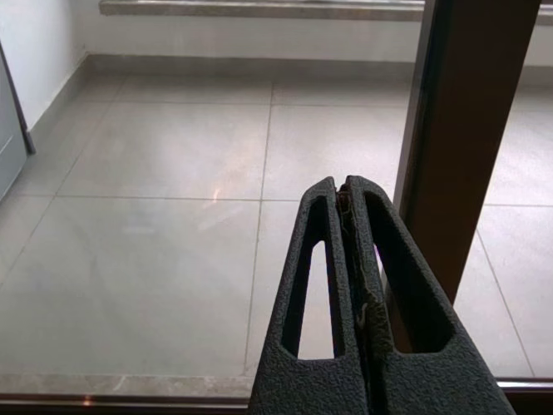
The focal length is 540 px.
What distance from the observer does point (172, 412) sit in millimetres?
925

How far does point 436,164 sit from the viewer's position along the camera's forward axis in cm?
59.2

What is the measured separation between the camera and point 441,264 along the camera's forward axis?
2.238 ft

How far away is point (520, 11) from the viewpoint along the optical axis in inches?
18.80

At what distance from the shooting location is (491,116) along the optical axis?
54.9cm
